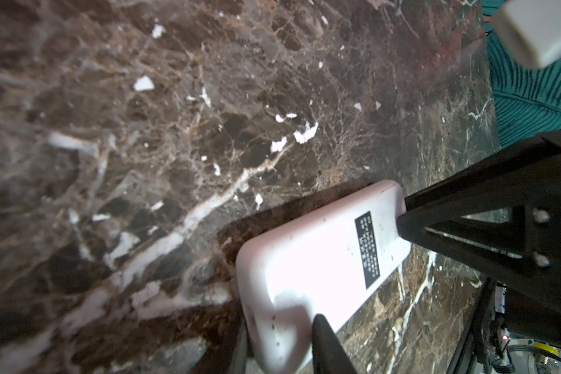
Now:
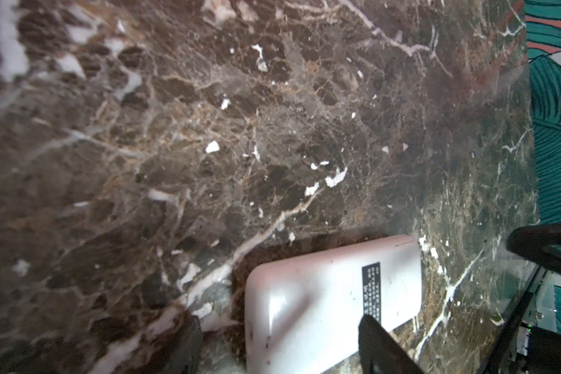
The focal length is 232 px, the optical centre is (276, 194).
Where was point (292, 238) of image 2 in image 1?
[259, 201]
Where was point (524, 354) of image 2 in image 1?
[502, 312]
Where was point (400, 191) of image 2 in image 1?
[377, 152]
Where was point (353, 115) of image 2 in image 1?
[320, 65]
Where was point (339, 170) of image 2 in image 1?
[309, 125]
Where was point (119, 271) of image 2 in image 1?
[8, 244]
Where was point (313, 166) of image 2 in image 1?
[279, 118]
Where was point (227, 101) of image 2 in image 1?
[161, 28]
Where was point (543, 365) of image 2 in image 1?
[518, 320]
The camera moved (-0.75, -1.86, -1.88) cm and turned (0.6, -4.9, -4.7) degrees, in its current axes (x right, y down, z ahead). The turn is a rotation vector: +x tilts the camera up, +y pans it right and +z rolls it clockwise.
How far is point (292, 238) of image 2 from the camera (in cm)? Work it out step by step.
Same point in image 1: (259, 201)
Lens distortion: small
Corrected for the turn = (259, 201) rotated by (-0.6, 4.9, 4.7) degrees = (278, 203)
Parallax in y = 203 - 238 = -35 px
Pixels from centre = 203 - 194 = 9 px
Depth = (focal length * move down - pixels from centre * move ahead) / parallax = (232 * (-1.86) - 9 * (-1.88)) / (-35) = (-431.52 - (-16.92)) / (-35) = -414.6 / (-35) = 11.8 cm
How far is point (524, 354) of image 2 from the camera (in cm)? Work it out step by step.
Same point in image 1: (502, 312)
Lens distortion: small, but non-square pixels can throw off triangulation
Depth ≈ 31.2 cm
